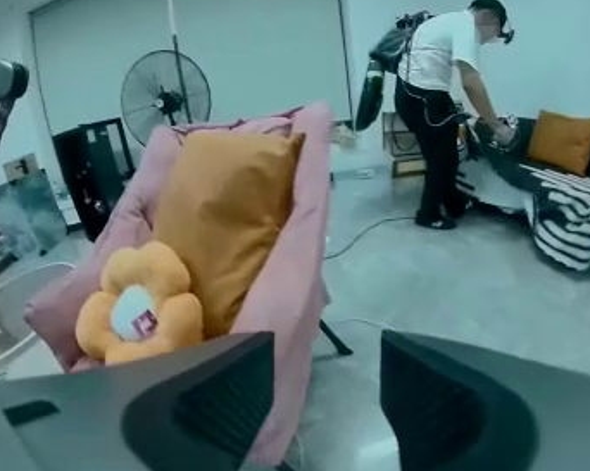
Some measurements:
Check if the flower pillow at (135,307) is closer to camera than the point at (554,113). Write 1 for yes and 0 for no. 1
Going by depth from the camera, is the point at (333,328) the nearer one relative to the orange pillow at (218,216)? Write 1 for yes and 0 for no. 0
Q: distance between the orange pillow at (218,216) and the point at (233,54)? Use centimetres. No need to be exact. 244 cm.
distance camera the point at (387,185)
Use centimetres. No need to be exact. 238 cm.
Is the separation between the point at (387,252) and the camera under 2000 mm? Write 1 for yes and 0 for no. 1
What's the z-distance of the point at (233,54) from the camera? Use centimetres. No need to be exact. 221 cm.
